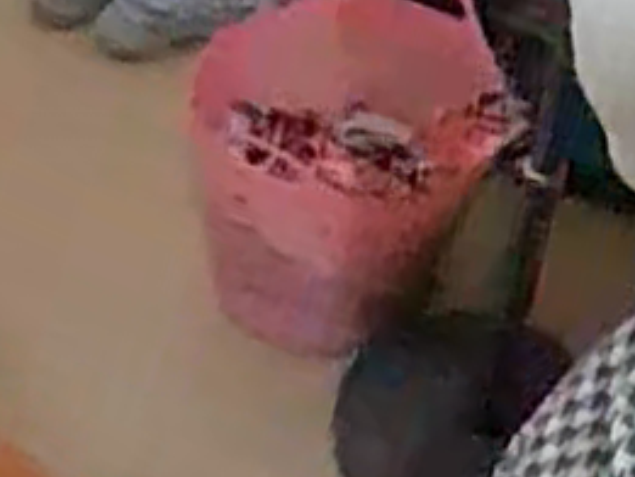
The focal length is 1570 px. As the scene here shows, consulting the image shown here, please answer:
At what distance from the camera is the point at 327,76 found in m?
1.862

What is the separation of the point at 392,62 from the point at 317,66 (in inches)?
4.55

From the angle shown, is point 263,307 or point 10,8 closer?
point 263,307

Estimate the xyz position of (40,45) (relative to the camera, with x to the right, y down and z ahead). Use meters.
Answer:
(-0.378, -0.264, 2.140)

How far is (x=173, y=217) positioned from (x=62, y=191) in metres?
0.171

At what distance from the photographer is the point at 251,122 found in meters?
1.815

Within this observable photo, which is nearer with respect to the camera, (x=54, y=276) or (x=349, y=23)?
(x=349, y=23)

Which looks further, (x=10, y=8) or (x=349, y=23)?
(x=10, y=8)

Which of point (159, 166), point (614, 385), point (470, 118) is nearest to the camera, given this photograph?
point (614, 385)

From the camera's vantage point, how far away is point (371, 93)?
1.810 meters

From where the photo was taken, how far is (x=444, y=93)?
68.28 inches

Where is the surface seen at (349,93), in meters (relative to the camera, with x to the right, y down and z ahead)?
(0.037, -0.170, 1.840)

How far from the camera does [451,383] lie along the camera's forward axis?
1727mm

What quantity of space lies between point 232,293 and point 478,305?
28.2cm

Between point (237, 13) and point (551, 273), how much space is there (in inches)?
21.89

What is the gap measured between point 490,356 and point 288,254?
0.810 ft

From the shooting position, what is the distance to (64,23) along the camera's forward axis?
2.124 m

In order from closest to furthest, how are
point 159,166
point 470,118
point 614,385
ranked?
point 614,385 < point 470,118 < point 159,166

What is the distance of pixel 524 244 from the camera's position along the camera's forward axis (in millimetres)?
1707

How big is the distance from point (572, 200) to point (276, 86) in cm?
42.7

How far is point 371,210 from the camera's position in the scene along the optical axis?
5.735 feet

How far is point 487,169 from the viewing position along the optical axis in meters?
1.684

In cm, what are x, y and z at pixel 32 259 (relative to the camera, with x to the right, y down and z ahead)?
(-39.5, 2.8, 219.6)
